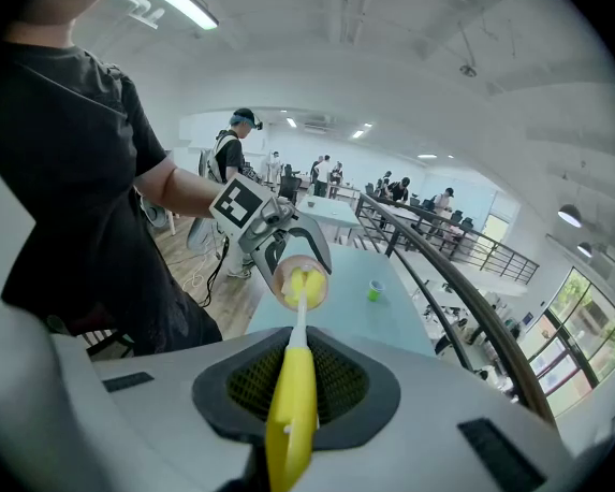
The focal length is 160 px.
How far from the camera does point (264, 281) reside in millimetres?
1892

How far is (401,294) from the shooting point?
0.875 meters

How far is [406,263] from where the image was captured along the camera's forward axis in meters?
1.166

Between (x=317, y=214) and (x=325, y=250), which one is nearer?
(x=325, y=250)

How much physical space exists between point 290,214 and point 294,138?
787.4cm

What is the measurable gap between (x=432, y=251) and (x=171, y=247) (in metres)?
3.161

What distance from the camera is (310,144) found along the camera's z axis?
651.3cm

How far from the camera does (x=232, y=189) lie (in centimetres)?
20.7

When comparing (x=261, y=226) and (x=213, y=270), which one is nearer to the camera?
(x=261, y=226)

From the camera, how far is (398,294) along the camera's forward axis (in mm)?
869

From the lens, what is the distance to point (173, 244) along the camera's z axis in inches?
84.72

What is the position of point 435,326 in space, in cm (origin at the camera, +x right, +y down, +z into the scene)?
(358.9, 219.5, 360.4)

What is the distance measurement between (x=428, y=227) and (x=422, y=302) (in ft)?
6.619

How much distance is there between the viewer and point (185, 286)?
1.550 meters

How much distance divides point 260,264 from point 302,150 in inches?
304.10

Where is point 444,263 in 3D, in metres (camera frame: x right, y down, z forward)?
(0.774, 0.095, 0.762)

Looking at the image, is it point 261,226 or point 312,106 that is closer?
point 261,226

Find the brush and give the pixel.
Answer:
(293, 405)
